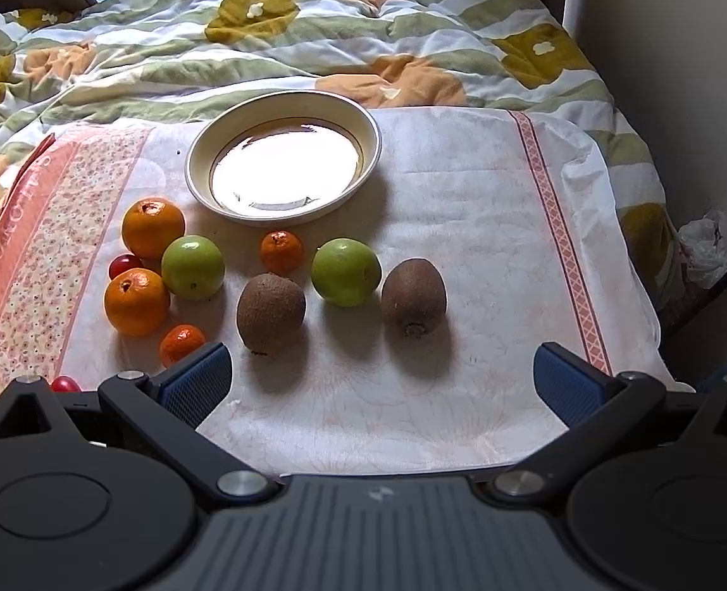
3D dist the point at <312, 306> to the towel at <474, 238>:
158 mm
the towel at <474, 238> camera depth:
421 mm
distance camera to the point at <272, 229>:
437 mm
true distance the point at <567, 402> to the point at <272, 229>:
364 mm
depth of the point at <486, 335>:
369 mm
